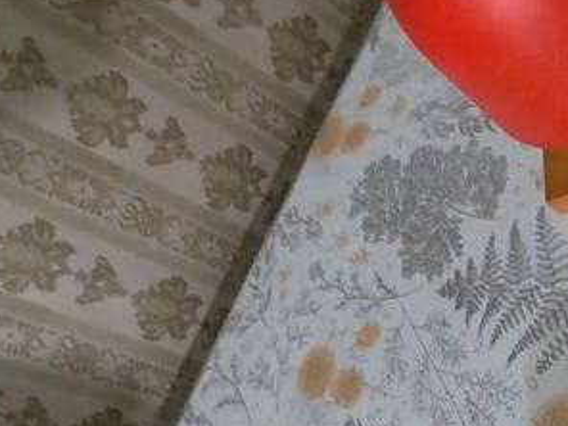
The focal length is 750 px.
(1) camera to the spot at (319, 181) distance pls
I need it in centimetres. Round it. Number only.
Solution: 65
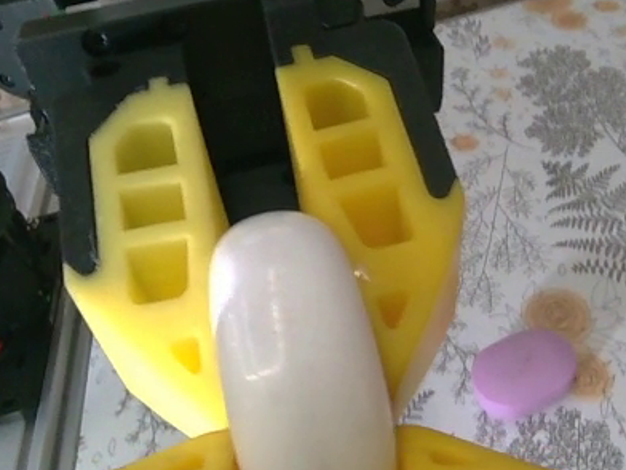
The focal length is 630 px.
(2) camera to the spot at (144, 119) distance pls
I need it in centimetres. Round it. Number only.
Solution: 11
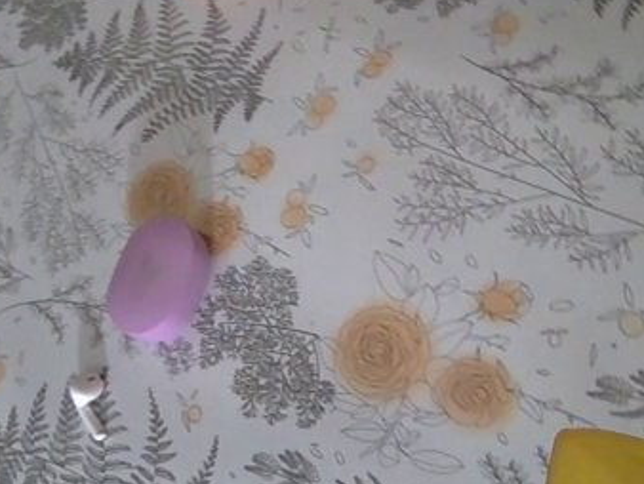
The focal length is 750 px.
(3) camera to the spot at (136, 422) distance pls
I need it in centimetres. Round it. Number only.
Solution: 35
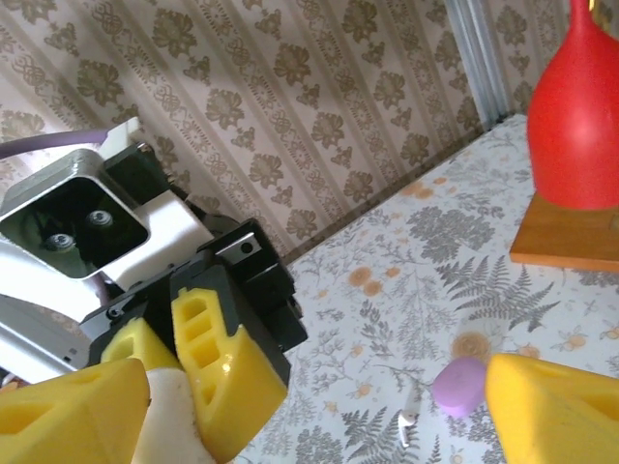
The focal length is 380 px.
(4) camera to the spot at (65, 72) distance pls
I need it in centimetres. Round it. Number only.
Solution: 58
